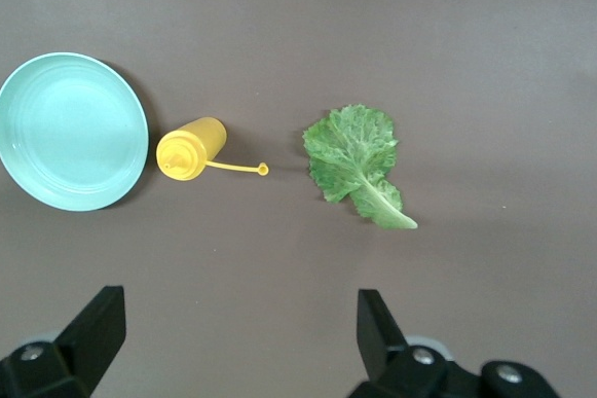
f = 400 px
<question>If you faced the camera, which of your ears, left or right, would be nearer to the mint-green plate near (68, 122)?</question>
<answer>right</answer>
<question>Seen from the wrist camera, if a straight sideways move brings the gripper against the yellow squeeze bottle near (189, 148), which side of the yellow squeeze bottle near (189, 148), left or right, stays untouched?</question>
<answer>left</answer>
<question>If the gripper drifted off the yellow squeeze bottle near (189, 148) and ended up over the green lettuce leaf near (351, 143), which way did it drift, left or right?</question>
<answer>right</answer>
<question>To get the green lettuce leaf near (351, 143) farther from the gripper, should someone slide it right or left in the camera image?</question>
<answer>right</answer>
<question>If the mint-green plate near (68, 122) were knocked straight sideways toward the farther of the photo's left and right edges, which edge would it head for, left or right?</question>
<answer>right</answer>
